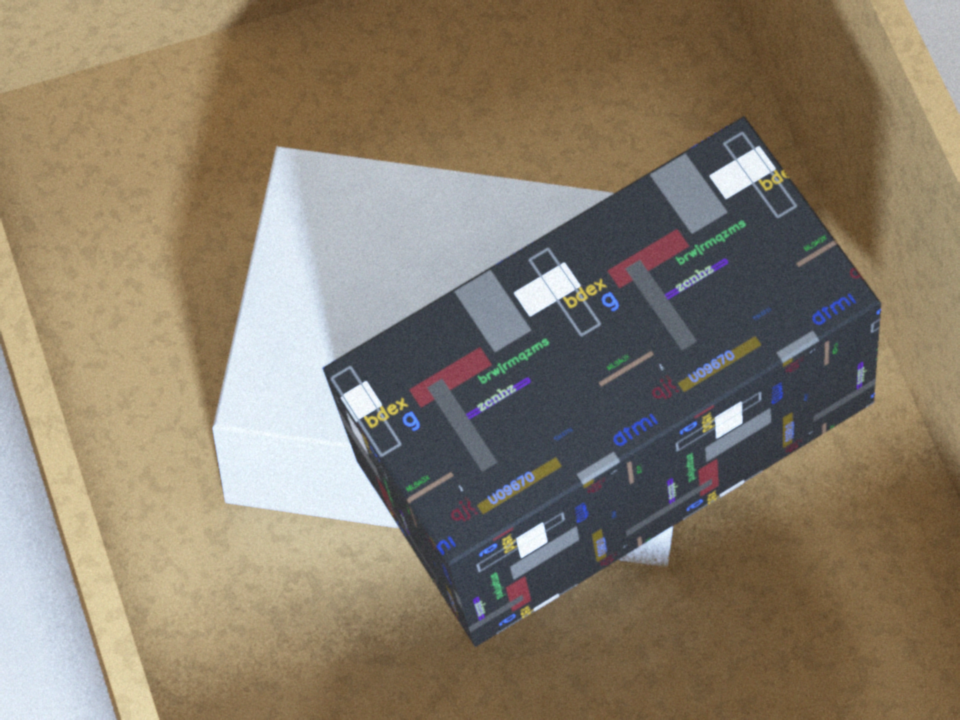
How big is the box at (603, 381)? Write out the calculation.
True size ~ 14.2 cm
Opposite edges: (389, 513), (834, 240)
Size in pixels = sqrt((834 - 389)**2 + (513 - 240)**2) = 522 px
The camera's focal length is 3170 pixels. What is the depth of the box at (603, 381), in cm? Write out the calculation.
Depth = focal length * true size / size in pixels = 3170 * 14.2 / 522 = 86.2 cm
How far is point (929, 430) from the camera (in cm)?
93.4
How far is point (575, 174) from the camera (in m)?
0.978
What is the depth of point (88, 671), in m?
0.904
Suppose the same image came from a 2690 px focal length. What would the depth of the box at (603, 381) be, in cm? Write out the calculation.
Depth = focal length * true size / size in pixels = 2690 * 14.2 / 522 = 73.2 cm
